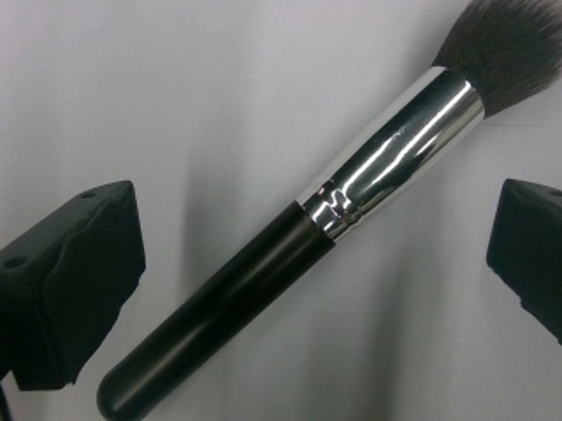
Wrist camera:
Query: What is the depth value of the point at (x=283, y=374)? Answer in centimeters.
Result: 11.7 centimeters
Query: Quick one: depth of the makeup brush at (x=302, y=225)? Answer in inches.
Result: 3.9 inches
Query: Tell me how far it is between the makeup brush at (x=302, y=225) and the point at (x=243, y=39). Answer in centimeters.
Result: 5.8 centimeters
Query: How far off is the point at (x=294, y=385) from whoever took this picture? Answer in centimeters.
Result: 11.7 centimeters
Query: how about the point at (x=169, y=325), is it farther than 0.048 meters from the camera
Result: yep
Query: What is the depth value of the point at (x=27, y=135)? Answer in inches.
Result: 4.5 inches
